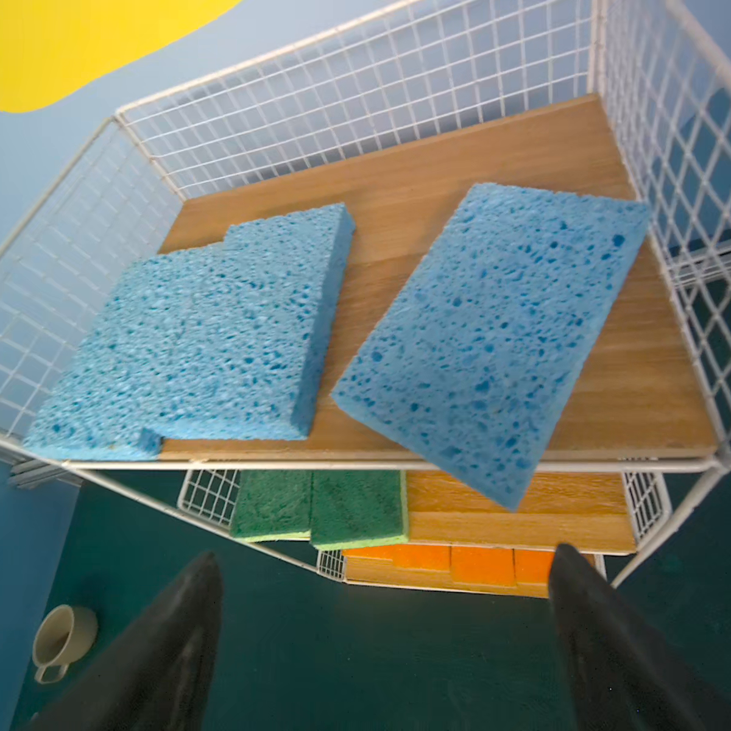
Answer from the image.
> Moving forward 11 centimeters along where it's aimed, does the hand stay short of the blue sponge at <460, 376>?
No.
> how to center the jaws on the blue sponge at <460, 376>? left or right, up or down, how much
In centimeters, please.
Right 3.0 centimeters, up 1.5 centimeters.
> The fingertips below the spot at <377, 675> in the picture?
No.
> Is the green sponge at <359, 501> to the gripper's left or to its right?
Left.
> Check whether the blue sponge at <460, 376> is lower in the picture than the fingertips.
No.
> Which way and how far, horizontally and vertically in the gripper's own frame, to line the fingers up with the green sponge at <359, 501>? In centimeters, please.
Left 1.3 centimeters, down 15.1 centimeters.
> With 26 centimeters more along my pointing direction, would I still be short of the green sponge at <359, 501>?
No.
